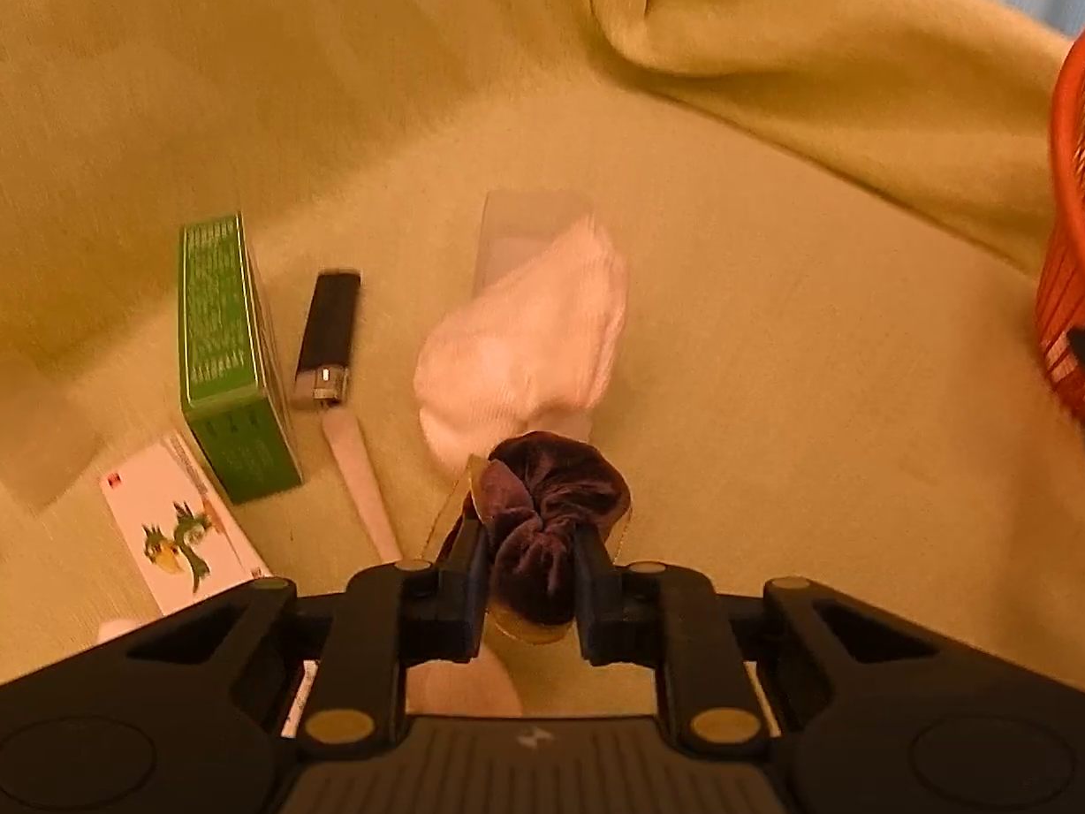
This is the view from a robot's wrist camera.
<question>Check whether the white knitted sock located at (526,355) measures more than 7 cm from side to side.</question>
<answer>Yes.</answer>
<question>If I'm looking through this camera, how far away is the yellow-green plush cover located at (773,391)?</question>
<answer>28.8 cm.</answer>
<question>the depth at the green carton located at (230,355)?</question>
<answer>21.1 cm.</answer>
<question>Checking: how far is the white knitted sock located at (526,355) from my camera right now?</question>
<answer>21.8 cm.</answer>
